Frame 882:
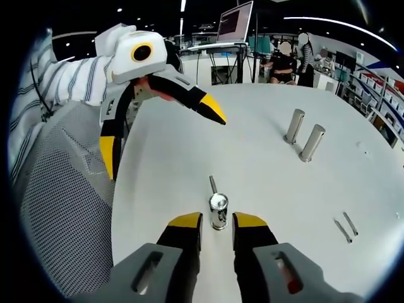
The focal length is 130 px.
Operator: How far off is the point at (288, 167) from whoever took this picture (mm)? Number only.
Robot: 178
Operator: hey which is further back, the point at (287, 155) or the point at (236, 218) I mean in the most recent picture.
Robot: point at (287, 155)
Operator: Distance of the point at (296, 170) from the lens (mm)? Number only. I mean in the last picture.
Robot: 173
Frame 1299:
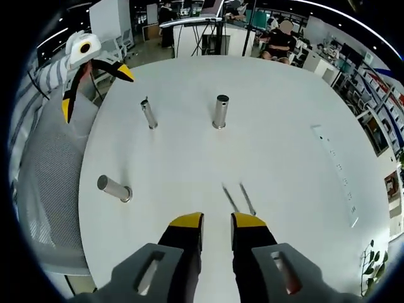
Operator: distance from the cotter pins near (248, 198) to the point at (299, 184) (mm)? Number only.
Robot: 106
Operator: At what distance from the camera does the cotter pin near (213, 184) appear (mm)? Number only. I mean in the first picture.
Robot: 165
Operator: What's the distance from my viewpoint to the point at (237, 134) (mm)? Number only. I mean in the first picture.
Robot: 237
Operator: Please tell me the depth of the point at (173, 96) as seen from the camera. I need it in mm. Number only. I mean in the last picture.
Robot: 292
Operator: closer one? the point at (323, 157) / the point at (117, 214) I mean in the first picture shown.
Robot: point at (117, 214)
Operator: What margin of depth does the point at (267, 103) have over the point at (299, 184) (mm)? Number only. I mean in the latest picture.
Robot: 100
